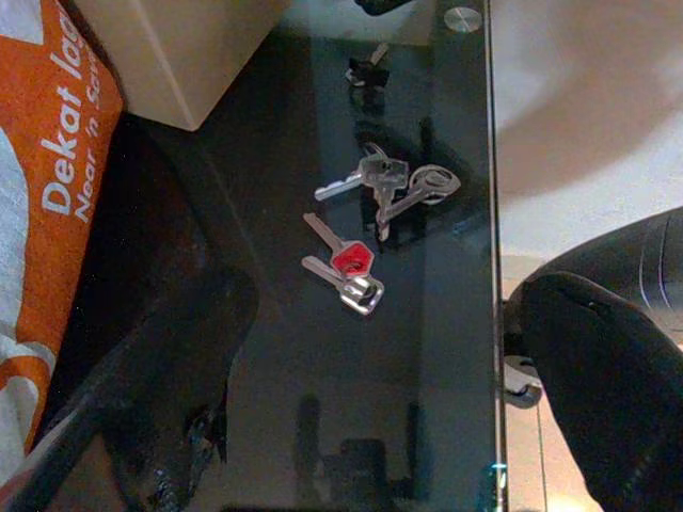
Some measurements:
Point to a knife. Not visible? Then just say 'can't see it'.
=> can't see it
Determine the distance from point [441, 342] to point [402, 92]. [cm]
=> 17.0 cm
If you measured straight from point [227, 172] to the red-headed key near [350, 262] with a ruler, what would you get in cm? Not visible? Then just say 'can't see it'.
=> 9.5 cm
